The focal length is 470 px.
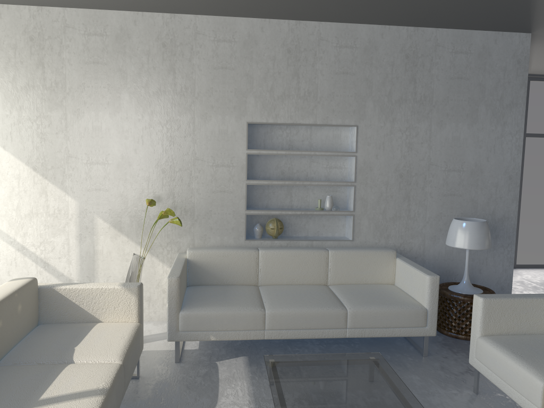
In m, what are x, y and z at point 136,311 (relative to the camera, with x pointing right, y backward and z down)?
(-0.83, -2.89, 0.66)

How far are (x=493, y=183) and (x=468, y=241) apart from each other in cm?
80

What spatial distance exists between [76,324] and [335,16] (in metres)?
2.89

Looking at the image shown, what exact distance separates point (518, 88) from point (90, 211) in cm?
376

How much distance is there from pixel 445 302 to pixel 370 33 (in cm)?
228

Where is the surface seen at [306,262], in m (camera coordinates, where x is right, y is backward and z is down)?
(0.28, -3.79, 0.47)

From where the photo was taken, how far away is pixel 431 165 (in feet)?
13.3

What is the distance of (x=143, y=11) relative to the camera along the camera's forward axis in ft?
12.1

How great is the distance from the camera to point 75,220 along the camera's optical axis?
3793 mm

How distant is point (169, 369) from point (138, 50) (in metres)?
2.41

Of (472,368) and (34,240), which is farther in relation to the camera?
(34,240)

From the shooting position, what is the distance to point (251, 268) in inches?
148

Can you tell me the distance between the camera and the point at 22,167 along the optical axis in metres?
3.71

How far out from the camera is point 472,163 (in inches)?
162

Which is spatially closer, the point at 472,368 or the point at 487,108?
the point at 472,368

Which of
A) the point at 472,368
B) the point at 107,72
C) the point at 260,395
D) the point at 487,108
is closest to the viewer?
the point at 260,395

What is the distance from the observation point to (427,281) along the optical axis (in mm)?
3306

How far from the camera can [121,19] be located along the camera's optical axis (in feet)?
12.1

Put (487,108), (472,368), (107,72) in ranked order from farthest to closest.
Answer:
1. (487,108)
2. (107,72)
3. (472,368)

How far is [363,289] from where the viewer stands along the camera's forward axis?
368cm

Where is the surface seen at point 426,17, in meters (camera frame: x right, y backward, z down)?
(1.20, -3.66, -1.45)

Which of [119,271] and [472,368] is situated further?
[119,271]

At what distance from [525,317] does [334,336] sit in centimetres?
119
